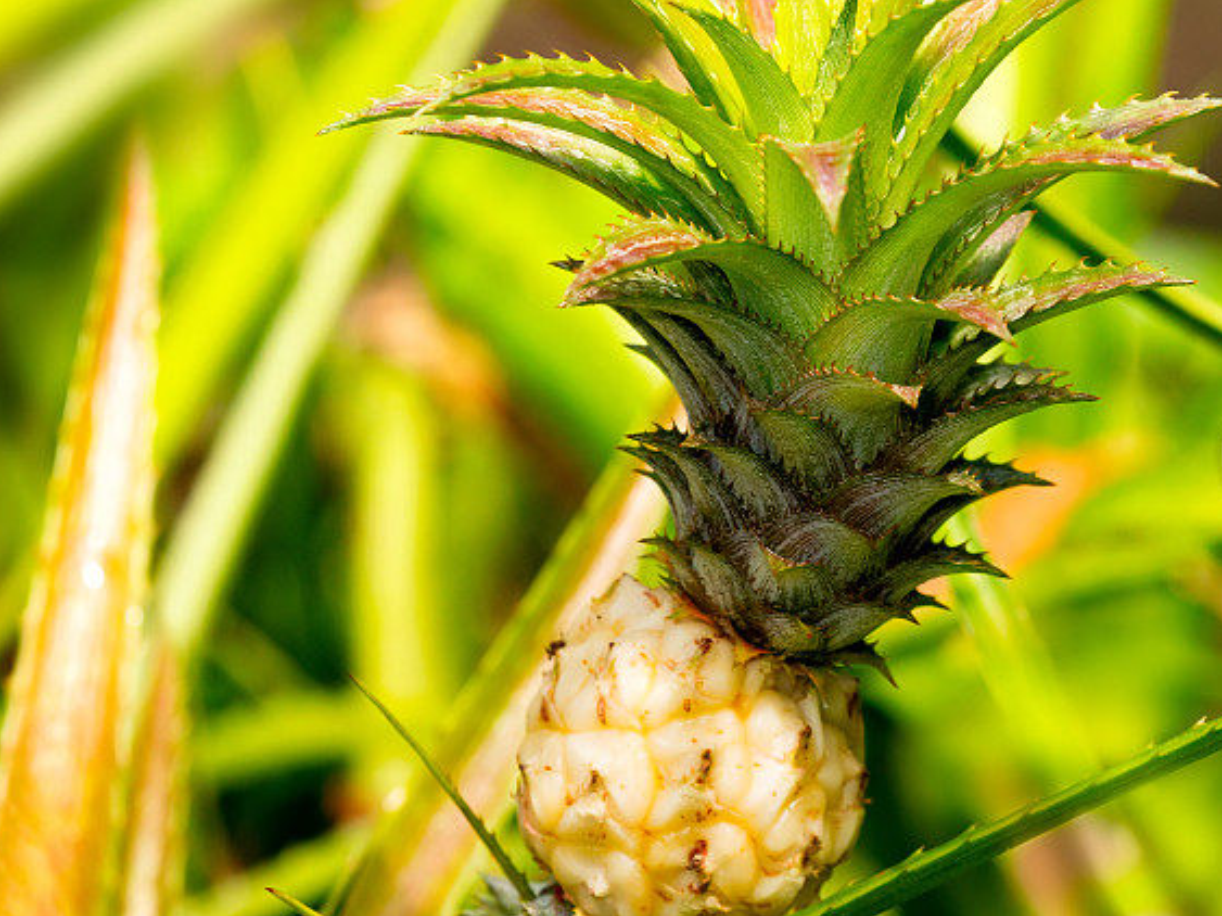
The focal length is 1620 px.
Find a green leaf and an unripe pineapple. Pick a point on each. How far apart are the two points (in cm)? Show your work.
Green leaf: pixel (589, 83), depth ≈ 25.5 cm
Unripe pineapple: pixel (684, 773), depth ≈ 26.7 cm
Difference across the image ≈ 11.2 cm
Depth difference = 26.7 − 25.5 = 1.2 cm
Total distance = √(difference across the image² + depth difference²) = √(11.2² + 1.2²) = 11.3 cm
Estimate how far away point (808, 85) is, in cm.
27.4
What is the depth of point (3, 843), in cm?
32.5
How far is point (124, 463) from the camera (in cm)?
36.7
